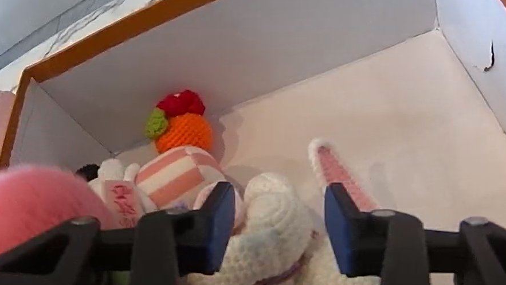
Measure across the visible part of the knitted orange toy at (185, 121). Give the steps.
True size ≈ 4.2 cm
Endpoints: (147, 122), (207, 121)
Apparent size = √((207 - 147)² + (122 - 121)²) = 60 px
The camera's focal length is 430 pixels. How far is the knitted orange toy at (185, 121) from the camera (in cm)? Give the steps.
Distance from the camera = focal length · true size / apparent size = 430 · 4.2 / 60 = 30.1 cm
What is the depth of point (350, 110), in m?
0.297
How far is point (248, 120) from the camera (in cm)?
32.1
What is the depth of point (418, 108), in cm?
27.9
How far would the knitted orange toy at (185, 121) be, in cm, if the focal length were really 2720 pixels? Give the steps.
Distance from the camera = focal length · true size / apparent size = 2720 · 4.2 / 60 = 190.4 cm
